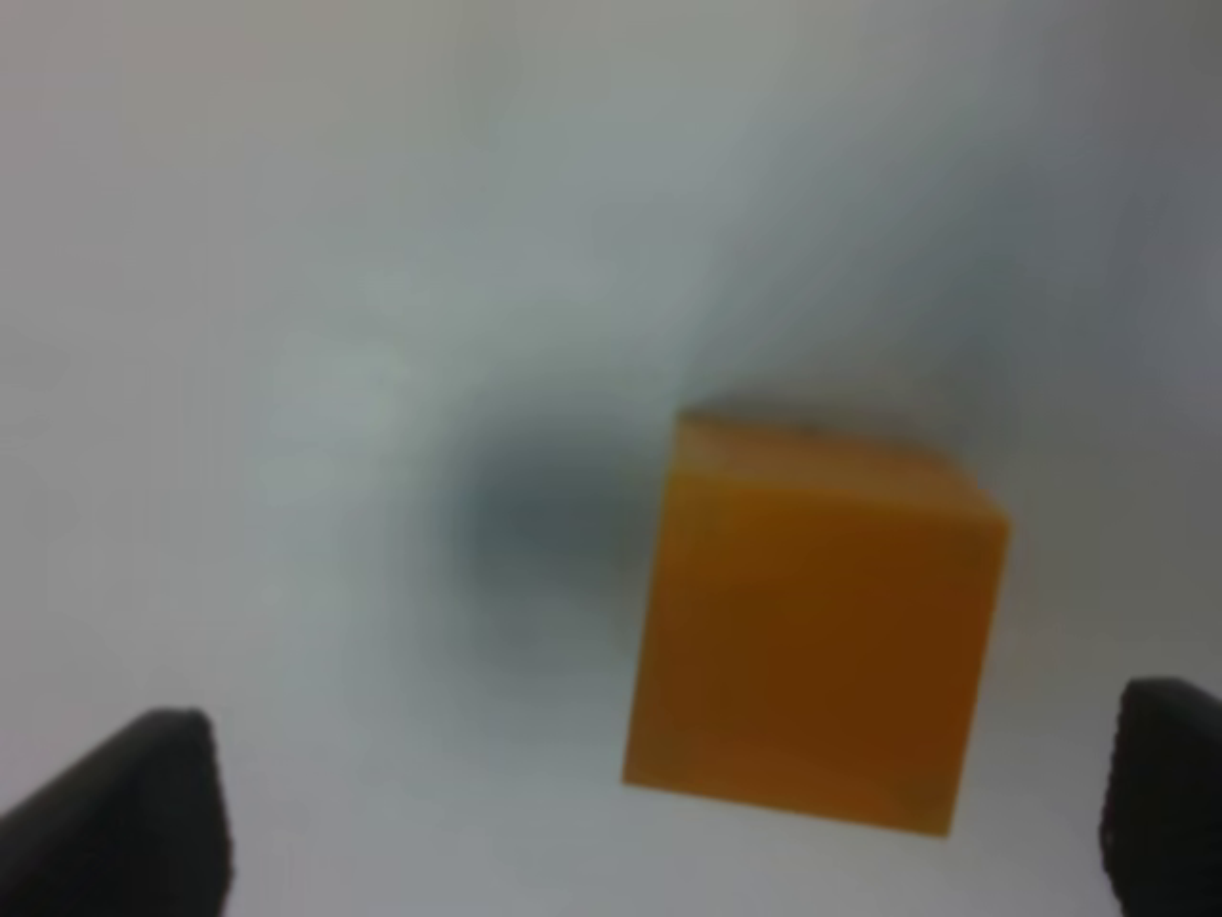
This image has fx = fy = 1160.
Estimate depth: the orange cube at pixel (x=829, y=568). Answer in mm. 130 mm
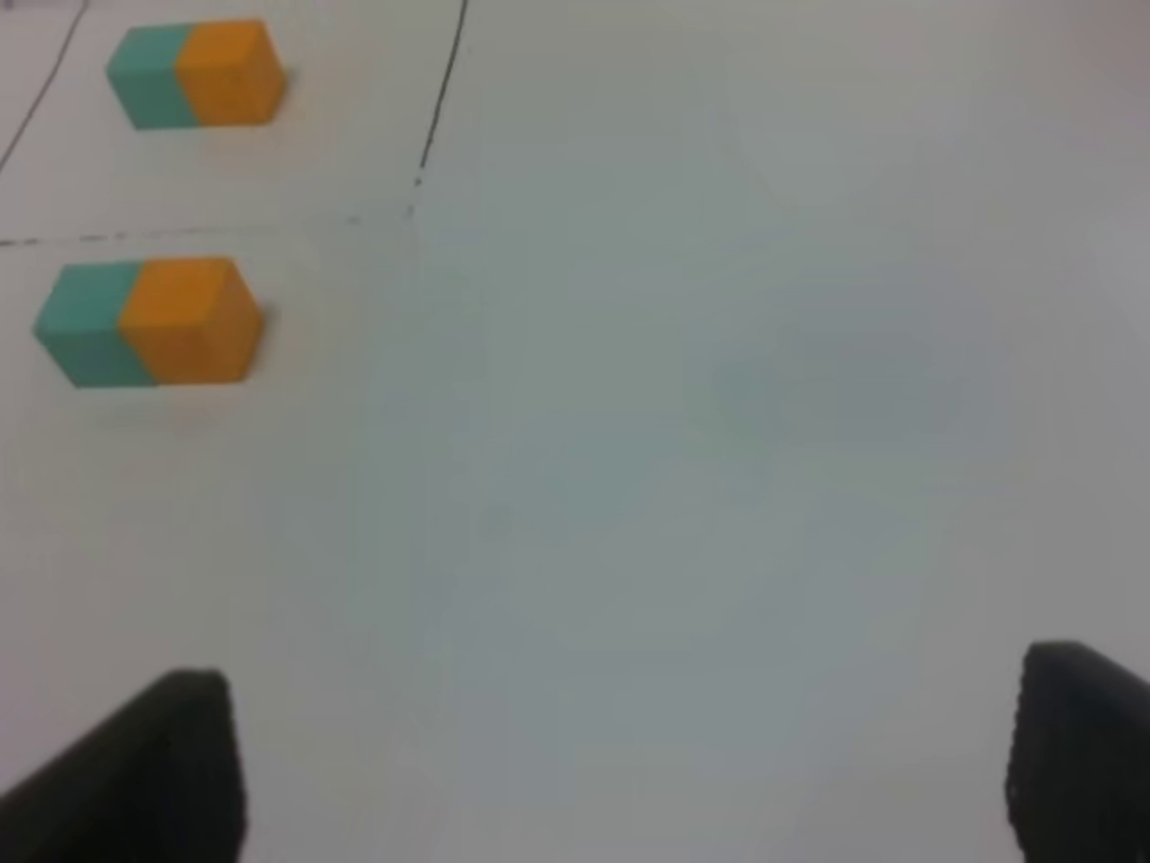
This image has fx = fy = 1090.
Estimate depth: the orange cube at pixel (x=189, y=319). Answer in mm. 447 mm
